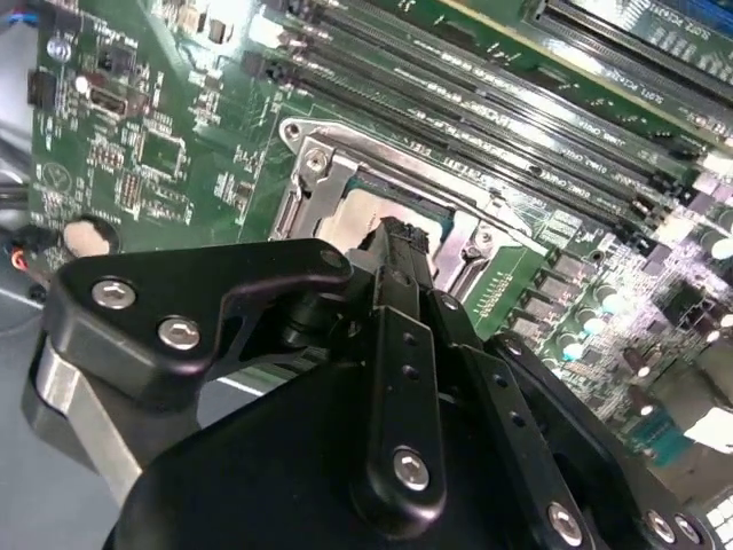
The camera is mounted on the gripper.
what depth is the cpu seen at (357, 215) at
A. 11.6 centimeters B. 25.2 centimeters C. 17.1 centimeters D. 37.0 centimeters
C. 17.1 centimeters

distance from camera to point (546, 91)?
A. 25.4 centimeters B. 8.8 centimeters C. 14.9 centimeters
C. 14.9 centimeters

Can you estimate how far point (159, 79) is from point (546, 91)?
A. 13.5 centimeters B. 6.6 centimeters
A. 13.5 centimeters

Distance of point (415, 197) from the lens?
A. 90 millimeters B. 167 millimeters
B. 167 millimeters

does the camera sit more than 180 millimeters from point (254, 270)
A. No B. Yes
A. No

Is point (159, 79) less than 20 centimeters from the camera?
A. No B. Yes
B. Yes

